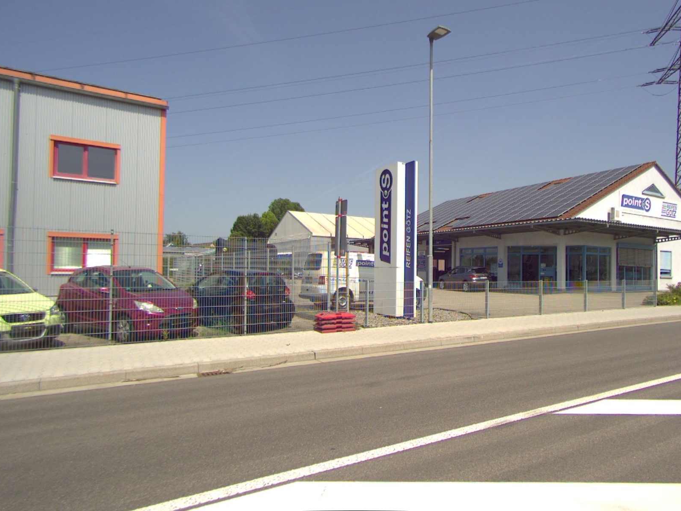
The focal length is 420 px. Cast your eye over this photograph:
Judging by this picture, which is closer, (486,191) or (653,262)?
(653,262)

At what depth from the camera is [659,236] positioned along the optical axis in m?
29.1

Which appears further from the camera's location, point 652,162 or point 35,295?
point 652,162

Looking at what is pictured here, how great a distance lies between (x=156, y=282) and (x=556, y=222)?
2121 cm

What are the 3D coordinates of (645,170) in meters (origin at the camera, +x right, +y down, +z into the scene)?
(21.32, -5.69, 28.43)

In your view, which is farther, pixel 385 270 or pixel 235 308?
pixel 385 270

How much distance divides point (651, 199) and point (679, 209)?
4.34m

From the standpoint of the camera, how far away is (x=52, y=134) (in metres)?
14.6

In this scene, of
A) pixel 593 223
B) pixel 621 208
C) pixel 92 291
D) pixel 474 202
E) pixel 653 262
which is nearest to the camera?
pixel 92 291

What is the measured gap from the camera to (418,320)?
10885 millimetres

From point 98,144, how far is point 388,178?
10.5 metres

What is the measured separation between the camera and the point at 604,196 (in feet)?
84.8

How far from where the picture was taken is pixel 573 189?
2758 cm

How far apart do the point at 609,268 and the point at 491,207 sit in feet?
29.9

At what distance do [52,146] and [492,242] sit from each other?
24171mm

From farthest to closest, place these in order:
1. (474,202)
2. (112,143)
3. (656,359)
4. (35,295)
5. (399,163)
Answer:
1. (474,202)
2. (112,143)
3. (399,163)
4. (35,295)
5. (656,359)

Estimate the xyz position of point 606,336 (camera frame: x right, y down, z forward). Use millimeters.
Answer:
(6141, 1790, 9394)

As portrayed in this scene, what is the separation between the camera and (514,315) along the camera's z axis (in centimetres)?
1217

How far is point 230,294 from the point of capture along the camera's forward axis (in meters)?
8.94

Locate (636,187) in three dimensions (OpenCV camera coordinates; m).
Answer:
(20.27, -4.47, 27.83)

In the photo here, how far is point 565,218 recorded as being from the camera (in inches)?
847

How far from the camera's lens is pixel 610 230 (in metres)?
26.0

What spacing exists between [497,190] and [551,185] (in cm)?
716
